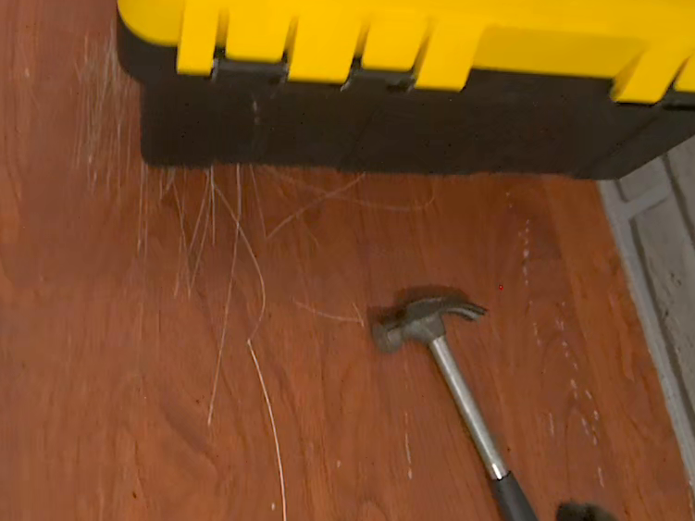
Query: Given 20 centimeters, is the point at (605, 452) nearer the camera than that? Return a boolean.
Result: False
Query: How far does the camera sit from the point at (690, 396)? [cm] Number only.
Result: 45
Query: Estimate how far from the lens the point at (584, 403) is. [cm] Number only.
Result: 39
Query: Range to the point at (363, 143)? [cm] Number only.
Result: 34
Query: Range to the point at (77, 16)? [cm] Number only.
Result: 36
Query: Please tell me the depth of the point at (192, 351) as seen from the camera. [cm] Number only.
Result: 31
